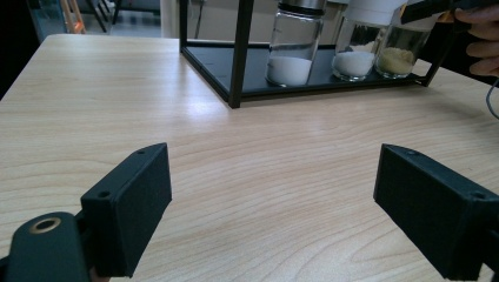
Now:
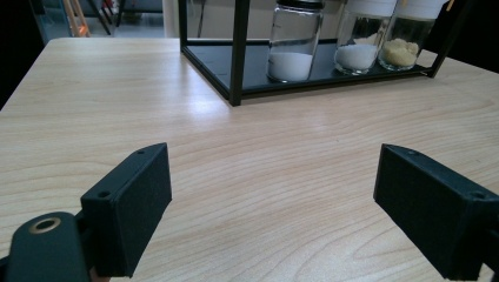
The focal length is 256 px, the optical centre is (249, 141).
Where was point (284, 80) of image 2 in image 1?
[283, 84]
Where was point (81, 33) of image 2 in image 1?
[77, 29]
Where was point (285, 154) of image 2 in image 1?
[284, 157]
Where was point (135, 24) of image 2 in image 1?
[132, 22]
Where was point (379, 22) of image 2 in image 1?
[377, 31]
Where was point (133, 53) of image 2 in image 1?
[132, 52]
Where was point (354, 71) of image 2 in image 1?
[352, 77]
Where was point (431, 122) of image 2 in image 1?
[425, 130]
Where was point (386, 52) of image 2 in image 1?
[383, 60]
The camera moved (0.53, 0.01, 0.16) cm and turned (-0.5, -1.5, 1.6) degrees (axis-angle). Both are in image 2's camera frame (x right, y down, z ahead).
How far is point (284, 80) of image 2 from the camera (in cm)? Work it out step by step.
Same point in image 1: (283, 84)
Lens distortion: small
Corrected for the turn = (283, 84) rotated by (0.5, 1.5, -1.6) degrees = (288, 80)
Disparity in x = 288 − 284 = 4 px, too small to triangulate
Depth ≈ 31.8 cm
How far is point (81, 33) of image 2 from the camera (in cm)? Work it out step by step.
Same point in image 1: (77, 29)
Lens distortion: small
Corrected for the turn = (77, 29) rotated by (0.5, 1.5, -1.6) degrees = (83, 33)
Disparity in x = 83 − 81 = 2 px, too small to triangulate
Depth ≈ 163.7 cm
